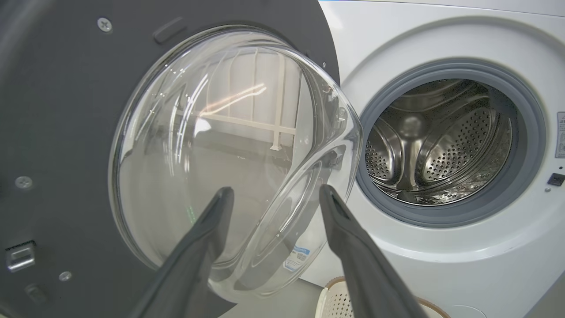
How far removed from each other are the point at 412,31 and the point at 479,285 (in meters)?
0.53

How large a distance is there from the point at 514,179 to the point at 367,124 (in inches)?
10.84

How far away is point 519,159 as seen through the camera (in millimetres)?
359

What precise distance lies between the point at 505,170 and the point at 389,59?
292mm

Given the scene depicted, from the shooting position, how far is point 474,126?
0.61 m

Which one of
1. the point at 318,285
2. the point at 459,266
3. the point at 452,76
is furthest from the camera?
the point at 318,285

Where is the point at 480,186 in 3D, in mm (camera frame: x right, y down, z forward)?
(394, 63, 417)

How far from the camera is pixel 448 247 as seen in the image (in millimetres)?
452

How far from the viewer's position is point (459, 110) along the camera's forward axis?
23.91 inches

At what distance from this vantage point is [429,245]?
1.524 ft

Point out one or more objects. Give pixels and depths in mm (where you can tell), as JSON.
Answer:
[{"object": "washing machine door", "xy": [66, 132]}, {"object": "white washing machine", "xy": [442, 265], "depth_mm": 451}, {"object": "steel perforated drum", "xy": [442, 145], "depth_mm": 655}, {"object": "grey rubber gasket", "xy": [525, 132], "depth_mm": 338}]

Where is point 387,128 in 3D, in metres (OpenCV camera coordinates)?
(0.325, -0.080, 0.668)

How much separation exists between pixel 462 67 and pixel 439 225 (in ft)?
1.01

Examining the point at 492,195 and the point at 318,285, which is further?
the point at 318,285

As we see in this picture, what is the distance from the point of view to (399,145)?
69.8cm

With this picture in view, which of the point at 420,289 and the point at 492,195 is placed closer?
the point at 492,195

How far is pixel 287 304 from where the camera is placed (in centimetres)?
56.2

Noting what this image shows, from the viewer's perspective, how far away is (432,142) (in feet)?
2.18
